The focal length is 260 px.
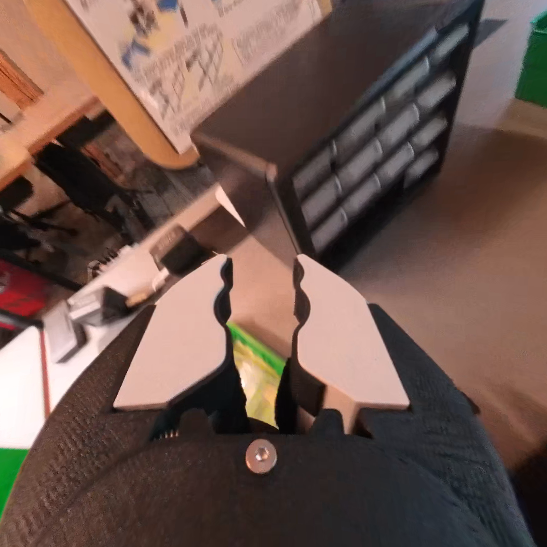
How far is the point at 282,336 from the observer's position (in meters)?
0.36

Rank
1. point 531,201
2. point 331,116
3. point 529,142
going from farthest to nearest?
1. point 529,142
2. point 531,201
3. point 331,116

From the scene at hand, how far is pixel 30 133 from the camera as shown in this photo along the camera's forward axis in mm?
1250

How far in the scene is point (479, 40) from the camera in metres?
0.54

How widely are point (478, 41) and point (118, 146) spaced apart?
302.5cm

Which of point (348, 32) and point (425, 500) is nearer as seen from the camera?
point (425, 500)

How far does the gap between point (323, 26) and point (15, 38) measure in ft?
18.64

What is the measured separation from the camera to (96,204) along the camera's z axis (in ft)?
5.86

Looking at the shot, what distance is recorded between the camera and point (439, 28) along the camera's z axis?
0.23 meters

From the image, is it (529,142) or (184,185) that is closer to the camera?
(529,142)

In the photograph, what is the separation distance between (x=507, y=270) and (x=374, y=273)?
14.3 cm

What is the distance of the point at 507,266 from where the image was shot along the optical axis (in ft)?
1.04

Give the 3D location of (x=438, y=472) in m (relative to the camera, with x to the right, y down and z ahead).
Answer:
(0.032, 0.039, 0.051)

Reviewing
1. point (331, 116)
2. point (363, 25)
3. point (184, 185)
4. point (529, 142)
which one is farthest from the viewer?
point (184, 185)

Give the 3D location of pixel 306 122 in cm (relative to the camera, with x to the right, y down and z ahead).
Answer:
(2.8, -12.9, 22.8)

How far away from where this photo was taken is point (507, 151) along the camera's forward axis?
1.295 ft

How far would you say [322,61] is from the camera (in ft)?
0.88

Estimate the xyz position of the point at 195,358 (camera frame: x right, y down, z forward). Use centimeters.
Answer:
(-2.2, 2.4, 7.2)

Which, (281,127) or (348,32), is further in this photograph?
(348,32)

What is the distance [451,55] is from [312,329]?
35.0 centimetres

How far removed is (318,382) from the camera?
6.7 cm

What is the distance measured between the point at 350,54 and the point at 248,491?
1.099 ft

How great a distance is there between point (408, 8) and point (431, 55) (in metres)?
0.06
